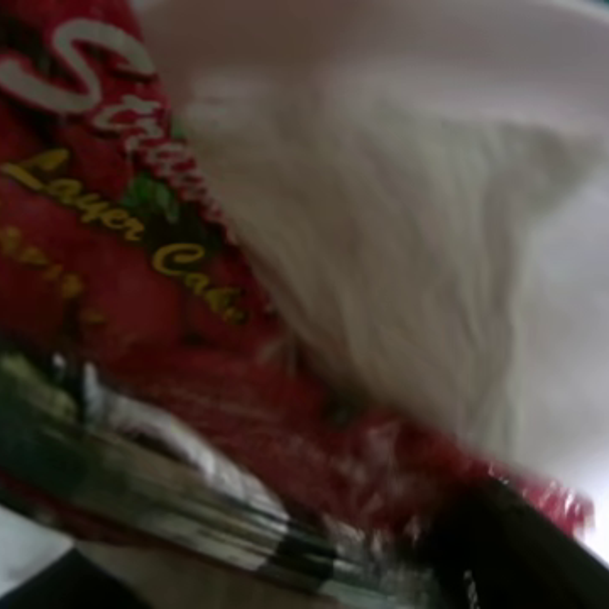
left or right to line up w/ the red-and-white wrapper at (82,220)? Reply in plain English.
=> To line up with the red-and-white wrapper at (82,220), the gripper must shift left.
how far do my fingers have to go to hit the crumpled white napkin at (367,269), each way
A rough figure will do. Reply in plain English.
=> The fingertips will meet the crumpled white napkin at (367,269) after a gripper-frame move of 1 cm right, 4 cm up and 2 cm forward.
